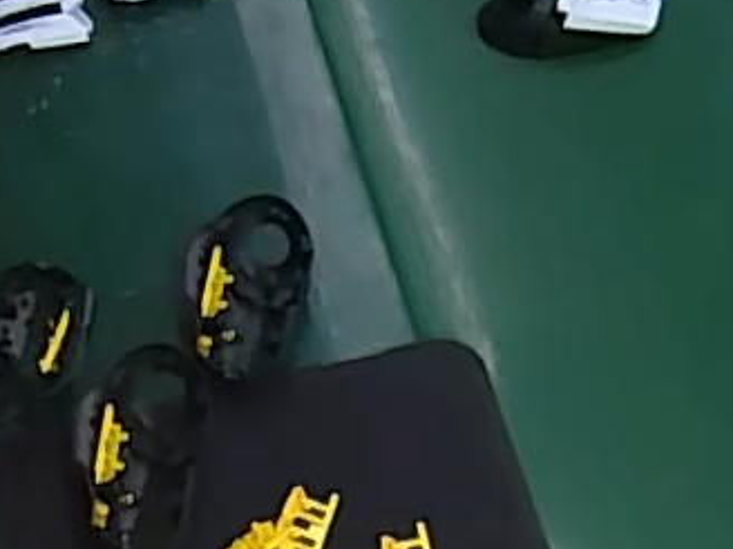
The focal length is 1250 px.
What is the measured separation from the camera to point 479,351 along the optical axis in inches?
29.97

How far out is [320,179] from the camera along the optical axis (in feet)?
2.746

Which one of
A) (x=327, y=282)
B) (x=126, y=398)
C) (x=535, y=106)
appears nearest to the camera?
(x=126, y=398)

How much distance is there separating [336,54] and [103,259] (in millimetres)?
237

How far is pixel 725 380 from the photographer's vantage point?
29.06 inches

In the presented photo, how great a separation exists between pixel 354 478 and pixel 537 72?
34.5 cm

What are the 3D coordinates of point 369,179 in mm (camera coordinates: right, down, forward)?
(1, -63, 835)

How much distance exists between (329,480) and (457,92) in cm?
31.5

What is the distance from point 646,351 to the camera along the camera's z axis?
748mm

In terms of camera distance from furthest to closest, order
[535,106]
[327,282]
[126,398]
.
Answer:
[535,106] > [327,282] > [126,398]

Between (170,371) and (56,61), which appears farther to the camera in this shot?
(56,61)

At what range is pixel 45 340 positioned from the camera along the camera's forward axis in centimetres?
73.3

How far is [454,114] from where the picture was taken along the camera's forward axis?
869mm

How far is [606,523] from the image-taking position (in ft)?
2.431

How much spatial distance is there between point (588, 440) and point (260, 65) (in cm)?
34.8

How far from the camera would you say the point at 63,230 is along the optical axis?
806mm

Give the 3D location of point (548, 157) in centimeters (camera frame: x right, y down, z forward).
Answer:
(11.8, -7.7, 83.4)

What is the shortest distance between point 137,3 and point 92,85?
7.9cm

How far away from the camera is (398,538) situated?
2.237ft

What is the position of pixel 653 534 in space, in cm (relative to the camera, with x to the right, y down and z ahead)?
(16.4, 15.0, 73.6)

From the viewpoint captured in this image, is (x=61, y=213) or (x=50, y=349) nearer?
(x=50, y=349)

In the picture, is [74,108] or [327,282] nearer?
[327,282]

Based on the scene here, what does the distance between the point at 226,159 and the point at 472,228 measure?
172mm
